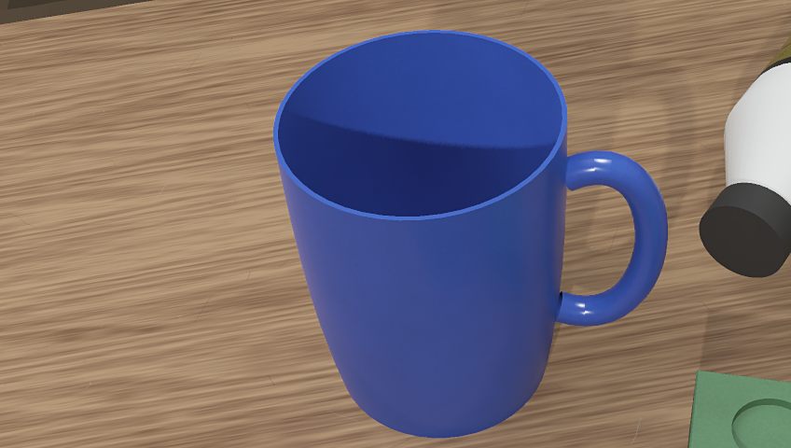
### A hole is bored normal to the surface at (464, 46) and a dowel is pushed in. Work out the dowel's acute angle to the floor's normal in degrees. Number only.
90

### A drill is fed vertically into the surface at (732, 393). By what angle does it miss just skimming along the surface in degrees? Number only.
90

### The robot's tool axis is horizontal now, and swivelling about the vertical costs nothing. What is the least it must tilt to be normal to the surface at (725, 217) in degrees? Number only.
0

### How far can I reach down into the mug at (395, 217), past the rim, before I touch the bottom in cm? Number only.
10.1

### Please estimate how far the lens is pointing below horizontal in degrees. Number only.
44

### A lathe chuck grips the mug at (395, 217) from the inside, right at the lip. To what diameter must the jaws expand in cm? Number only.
8.1

